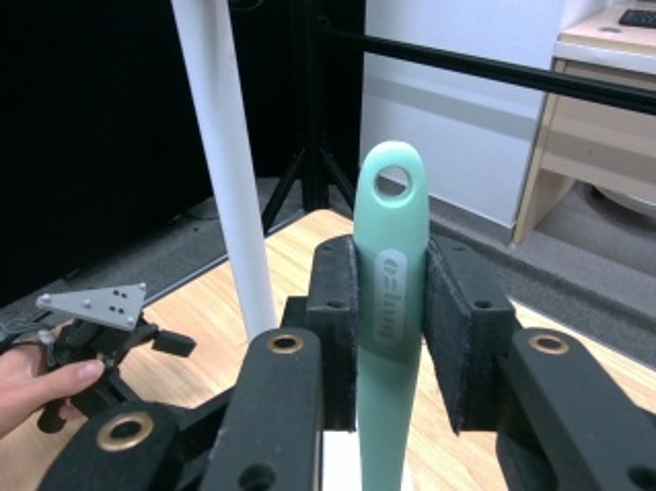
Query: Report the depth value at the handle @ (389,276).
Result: From the lens, the handle @ (389,276) is about 0.103 m away.
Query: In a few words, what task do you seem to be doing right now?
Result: Gripping a utensil by its handle
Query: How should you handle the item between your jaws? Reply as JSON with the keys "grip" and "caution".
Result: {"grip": "firm and steady on the flat sides", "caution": "keep it from twisting or slipping"}
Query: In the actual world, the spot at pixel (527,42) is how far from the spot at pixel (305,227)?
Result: The segment joining the spot at pixel (527,42) and the spot at pixel (305,227) has a length of 0.981 m.
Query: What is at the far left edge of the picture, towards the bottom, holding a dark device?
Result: It is a person's bare hand.
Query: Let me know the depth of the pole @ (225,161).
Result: The range from the camera to the pole @ (225,161) is 0.182 m.
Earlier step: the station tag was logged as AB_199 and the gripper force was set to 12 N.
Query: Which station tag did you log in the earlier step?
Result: The station tag logged was AB_199.
